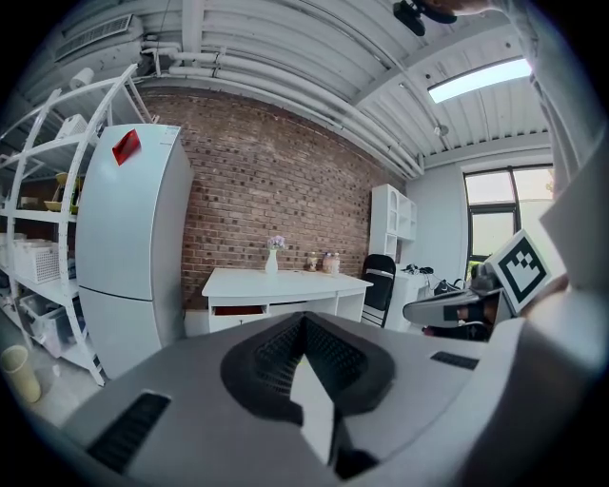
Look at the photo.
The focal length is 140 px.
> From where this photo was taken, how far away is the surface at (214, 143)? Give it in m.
1.021 m.
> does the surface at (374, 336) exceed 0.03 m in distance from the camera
Yes.
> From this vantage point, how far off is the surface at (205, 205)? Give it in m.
1.036 m.
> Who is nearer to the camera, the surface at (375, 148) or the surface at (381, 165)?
The surface at (375, 148).
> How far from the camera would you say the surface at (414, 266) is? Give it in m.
1.664 m.
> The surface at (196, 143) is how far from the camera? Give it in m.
0.944 m.
